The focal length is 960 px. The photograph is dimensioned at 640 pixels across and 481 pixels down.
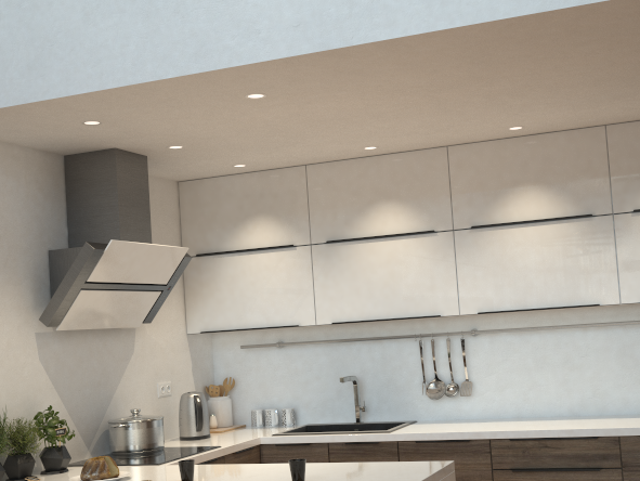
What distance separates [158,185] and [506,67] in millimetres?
2661

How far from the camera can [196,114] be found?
423 cm

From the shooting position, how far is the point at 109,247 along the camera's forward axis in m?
4.59

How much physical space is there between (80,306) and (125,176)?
70 cm

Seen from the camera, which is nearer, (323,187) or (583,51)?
(583,51)

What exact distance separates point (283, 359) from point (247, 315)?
43 centimetres

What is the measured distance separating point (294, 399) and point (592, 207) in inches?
86.0

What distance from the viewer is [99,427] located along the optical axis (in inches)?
197

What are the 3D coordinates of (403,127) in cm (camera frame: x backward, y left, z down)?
(-478, -41, -56)

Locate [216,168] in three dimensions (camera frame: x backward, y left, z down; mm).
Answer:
(-5616, 603, -417)

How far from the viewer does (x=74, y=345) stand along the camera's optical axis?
4883 mm

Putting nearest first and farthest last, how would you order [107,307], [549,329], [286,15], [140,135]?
1. [286,15]
2. [140,135]
3. [107,307]
4. [549,329]

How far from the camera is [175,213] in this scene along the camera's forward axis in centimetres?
594

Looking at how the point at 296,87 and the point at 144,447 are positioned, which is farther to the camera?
the point at 144,447

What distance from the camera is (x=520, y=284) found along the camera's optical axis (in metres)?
5.15

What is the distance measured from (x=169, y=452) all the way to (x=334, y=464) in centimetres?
116

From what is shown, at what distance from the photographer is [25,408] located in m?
4.50

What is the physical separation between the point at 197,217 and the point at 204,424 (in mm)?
1276

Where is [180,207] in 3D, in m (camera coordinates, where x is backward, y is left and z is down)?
(-5.98, 0.86, -0.20)

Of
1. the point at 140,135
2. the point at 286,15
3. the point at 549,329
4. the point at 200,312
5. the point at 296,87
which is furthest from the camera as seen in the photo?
the point at 200,312

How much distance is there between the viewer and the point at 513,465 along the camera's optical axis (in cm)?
484

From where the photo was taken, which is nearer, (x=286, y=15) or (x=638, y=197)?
(x=286, y=15)

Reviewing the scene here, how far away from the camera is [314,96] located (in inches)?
159
